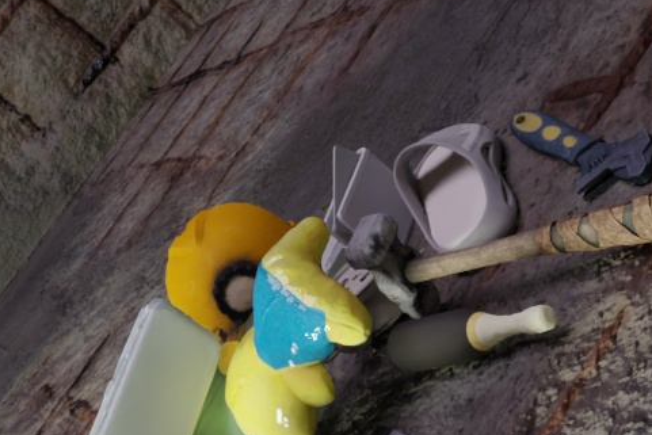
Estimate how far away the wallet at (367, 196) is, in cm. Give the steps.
Edges: (341, 146), (341, 241)
Physical size across the line of sight ~ 10.1 cm
Apparent size = 241 - 146 = 95 px
Focal length ~ 1240 px
Distance from the camera = focal length * physical size / apparent size = 1240 * 10.1 / 95 = 131.8 cm
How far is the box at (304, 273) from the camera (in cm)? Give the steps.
Edges: (270, 250), (363, 342)
Physical size across the line of sight ~ 14.5 cm
Apparent size = sqrt((363 - 270)**2 + (342 - 250)**2) = 131 px
Distance from the camera = focal length * physical size / apparent size = 1240 * 14.5 / 131 = 137.3 cm
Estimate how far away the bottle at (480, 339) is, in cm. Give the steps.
Edges: (385, 354), (556, 314)
Physical size across the line of sight ~ 14.5 cm
Apparent size = sqrt((556 - 385)**2 + (354 - 314)**2) = 176 px
Distance from the camera = focal length * physical size / apparent size = 1240 * 14.5 / 176 = 102.2 cm
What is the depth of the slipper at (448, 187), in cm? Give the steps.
Edges: (442, 128), (475, 247)
Physical size across the line of sight ~ 12.1 cm
Apparent size = sqrt((475 - 442)**2 + (247 - 128)**2) = 123 px
Distance from the camera = focal length * physical size / apparent size = 1240 * 12.1 / 123 = 122.0 cm
